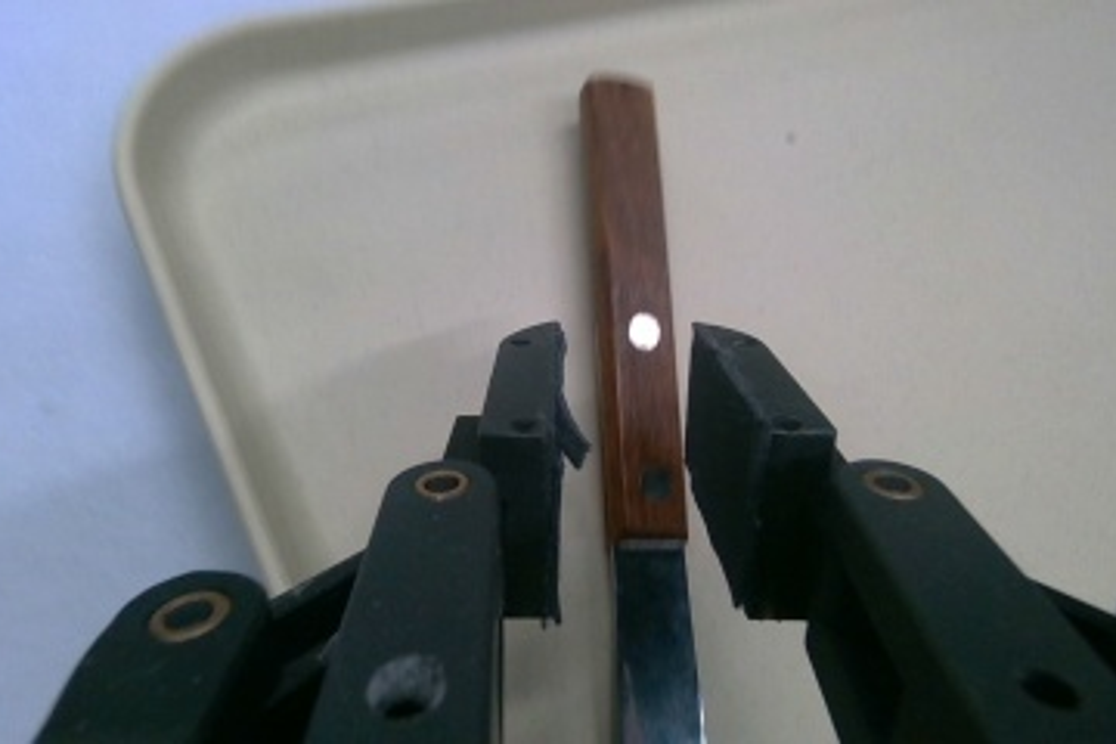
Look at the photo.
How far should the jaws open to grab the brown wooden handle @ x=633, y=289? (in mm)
Best guess: 13 mm.
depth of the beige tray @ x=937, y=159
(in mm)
183 mm from the camera.
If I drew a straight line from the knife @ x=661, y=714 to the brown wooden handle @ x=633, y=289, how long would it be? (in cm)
Roughly 6.7 cm.
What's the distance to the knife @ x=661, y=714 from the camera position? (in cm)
Approximately 9.2 cm.
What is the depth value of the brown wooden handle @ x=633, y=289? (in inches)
4.7 in from the camera.
